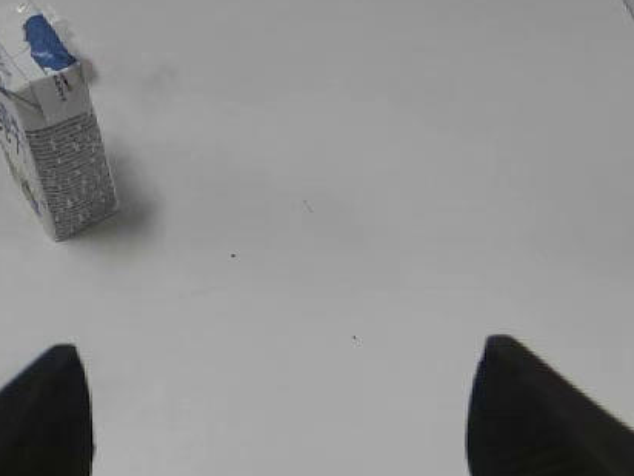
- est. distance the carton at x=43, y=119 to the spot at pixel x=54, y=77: 2.0 cm
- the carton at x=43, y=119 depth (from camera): 33.8 cm
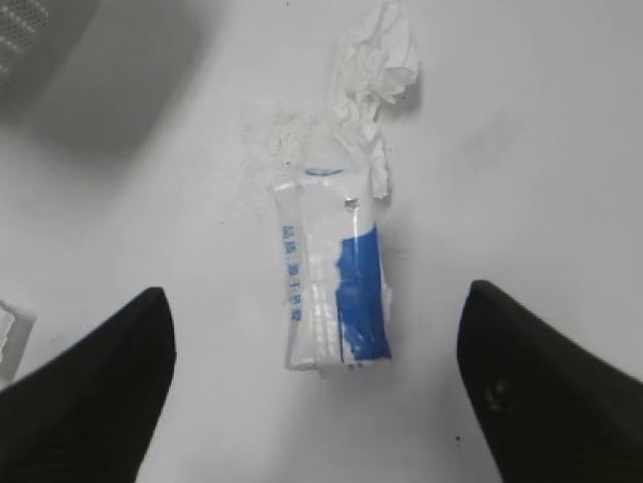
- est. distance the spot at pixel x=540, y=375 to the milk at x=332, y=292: 8.2 cm
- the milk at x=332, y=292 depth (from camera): 15.9 cm
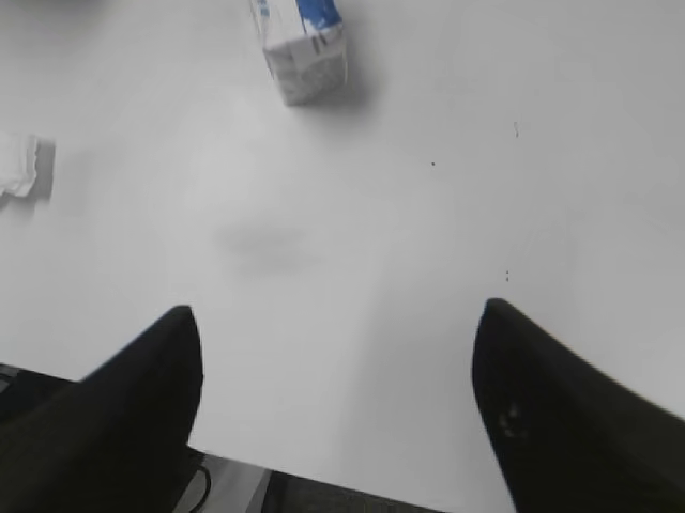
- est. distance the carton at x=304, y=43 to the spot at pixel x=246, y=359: 19.1 cm
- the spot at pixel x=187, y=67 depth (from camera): 31.6 cm
